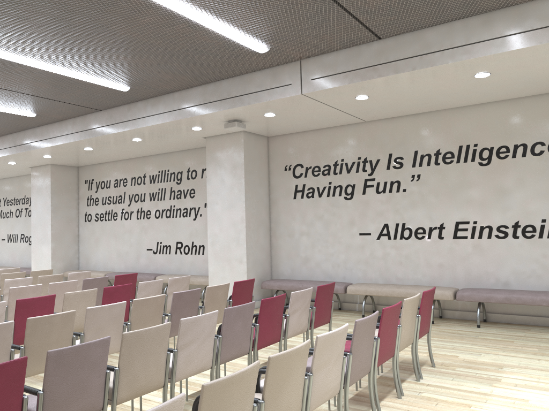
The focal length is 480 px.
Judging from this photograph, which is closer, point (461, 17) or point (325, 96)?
point (461, 17)

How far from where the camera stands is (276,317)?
4.88 metres

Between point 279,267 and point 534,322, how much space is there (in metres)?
4.70

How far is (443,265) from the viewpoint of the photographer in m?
8.00

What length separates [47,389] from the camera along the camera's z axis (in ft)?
9.40

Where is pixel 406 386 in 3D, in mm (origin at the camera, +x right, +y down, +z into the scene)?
(1284, 1766, 4637)

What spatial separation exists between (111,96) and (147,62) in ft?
6.51

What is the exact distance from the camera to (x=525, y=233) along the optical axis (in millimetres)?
7337

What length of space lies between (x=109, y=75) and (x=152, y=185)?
4999 mm

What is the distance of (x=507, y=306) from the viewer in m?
7.45

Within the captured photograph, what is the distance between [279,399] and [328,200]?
6.74m

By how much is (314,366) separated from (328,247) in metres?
6.21

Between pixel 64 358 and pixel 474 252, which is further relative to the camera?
pixel 474 252

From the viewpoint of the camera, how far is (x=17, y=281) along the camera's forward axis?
24.7 feet

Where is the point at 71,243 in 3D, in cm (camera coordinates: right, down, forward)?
(-579, 108, 1353)

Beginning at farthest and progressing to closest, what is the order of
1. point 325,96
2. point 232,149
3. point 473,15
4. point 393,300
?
point 232,149 → point 393,300 → point 325,96 → point 473,15

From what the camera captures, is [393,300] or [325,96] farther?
[393,300]

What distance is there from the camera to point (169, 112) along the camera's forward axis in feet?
27.5

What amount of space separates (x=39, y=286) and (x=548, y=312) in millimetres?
7406

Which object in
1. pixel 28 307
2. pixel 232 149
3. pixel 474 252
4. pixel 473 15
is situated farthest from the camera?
pixel 232 149

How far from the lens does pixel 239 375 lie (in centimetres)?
232

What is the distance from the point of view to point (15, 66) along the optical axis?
6.83 metres

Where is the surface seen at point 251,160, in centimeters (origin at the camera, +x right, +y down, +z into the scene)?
(-47, -92, 955)
